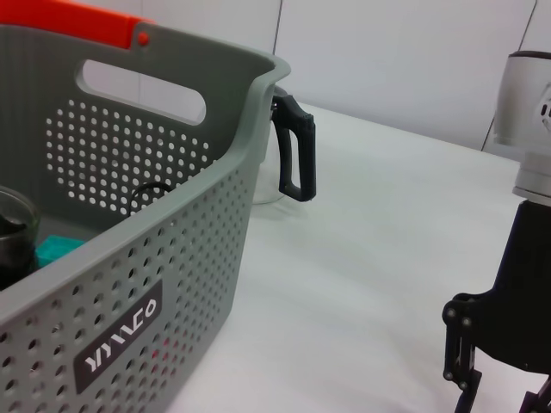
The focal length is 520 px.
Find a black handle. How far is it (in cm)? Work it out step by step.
Pixel: (289, 116)
Edges: (290, 95), (301, 201)
Span in pixels = √((301 − 290)² + (201 − 95)²) = 107 px
True span ≈ 11.2 cm
Depth = focal length × true span / span in pixels = 520 × 11.2 / 107 = 54.4 cm
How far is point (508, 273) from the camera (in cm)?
27.4
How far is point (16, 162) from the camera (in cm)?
44.6
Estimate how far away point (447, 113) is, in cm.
89.6
